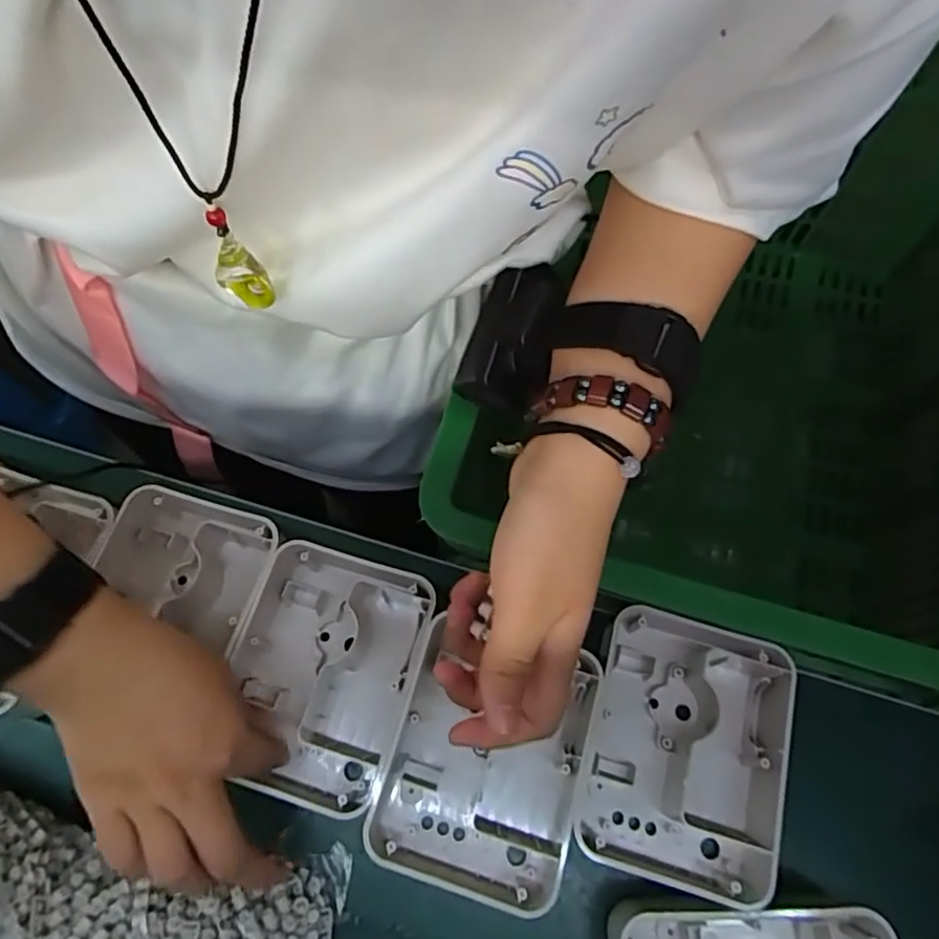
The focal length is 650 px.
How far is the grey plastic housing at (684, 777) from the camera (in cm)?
35.6
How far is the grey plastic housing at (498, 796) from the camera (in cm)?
35.1
